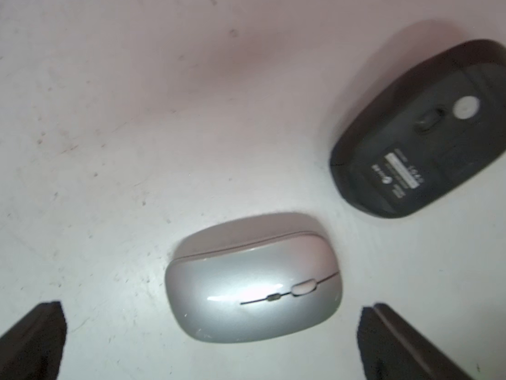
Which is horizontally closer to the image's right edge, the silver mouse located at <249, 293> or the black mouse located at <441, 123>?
the black mouse
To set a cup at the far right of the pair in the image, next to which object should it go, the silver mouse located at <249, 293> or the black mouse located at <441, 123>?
the black mouse
